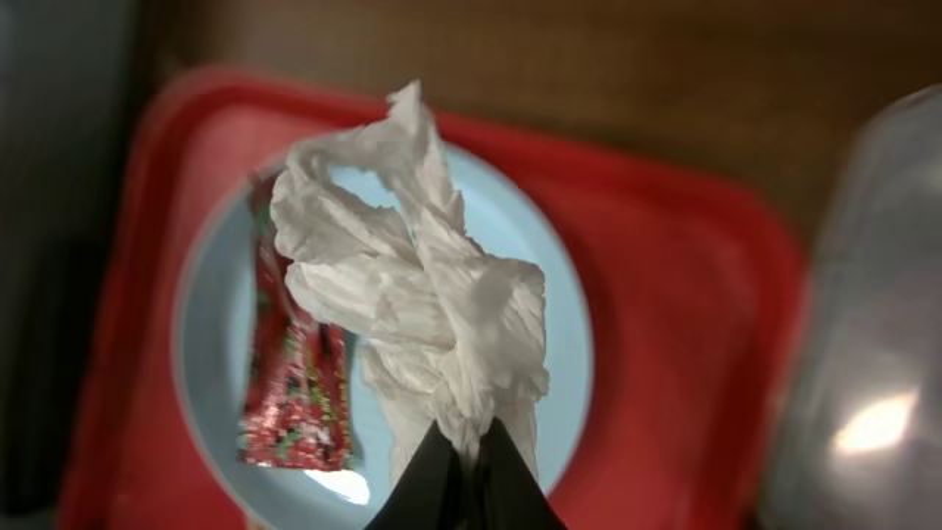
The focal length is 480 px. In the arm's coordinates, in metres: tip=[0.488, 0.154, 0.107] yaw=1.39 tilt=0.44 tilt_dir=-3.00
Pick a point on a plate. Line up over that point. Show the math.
Plate: pixel (296, 499)
Going straight down, the gripper lands at: (505, 343)
Offset right in the picture: about -0.098 m
Offset up in the picture: about -0.077 m
Picture right, in the arm's axes = (cos(yaw), sin(yaw)) = (cos(1.39), sin(1.39)) = (0.180, 0.984)
Picture up, in the arm's axes = (-sin(yaw), cos(yaw)) = (-0.984, 0.180)
Move = offset right * picture right + offset up * picture up = -0.098 * (0.180, 0.984) + (-0.077) * (-0.984, 0.180) = (0.058, -0.110) m
Target = tip + move = (0.488, 0.154) + (0.058, -0.110) = (0.546, 0.044) m
Distance to move = sqrt(0.058^2 + (-0.110)^2) = 0.124 m
Already lined up (within 0.02 m)? 0.124 >= 0.02, so no
